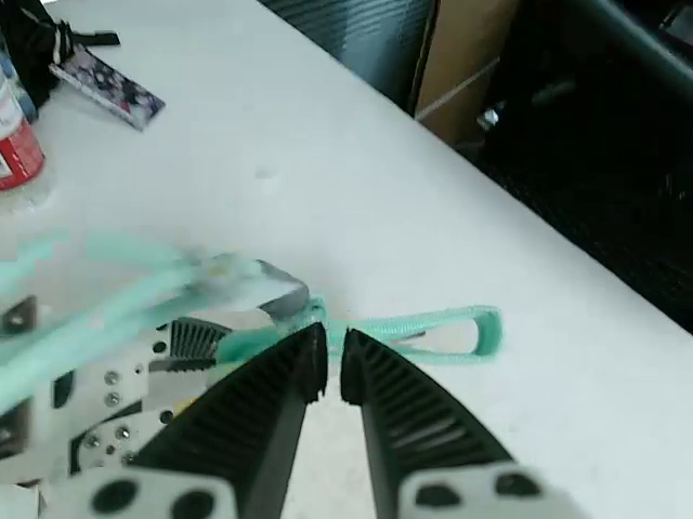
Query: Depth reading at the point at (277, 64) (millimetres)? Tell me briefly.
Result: From the lens, the point at (277, 64) is about 602 mm away.
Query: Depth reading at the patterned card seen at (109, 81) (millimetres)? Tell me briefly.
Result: From the lens, the patterned card seen at (109, 81) is about 501 mm away.
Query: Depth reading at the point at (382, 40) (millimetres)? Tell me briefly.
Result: From the lens, the point at (382, 40) is about 1154 mm away.
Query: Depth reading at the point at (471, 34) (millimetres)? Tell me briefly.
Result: From the lens, the point at (471, 34) is about 1192 mm away.
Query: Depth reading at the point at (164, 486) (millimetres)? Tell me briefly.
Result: From the lens, the point at (164, 486) is about 74 mm away.
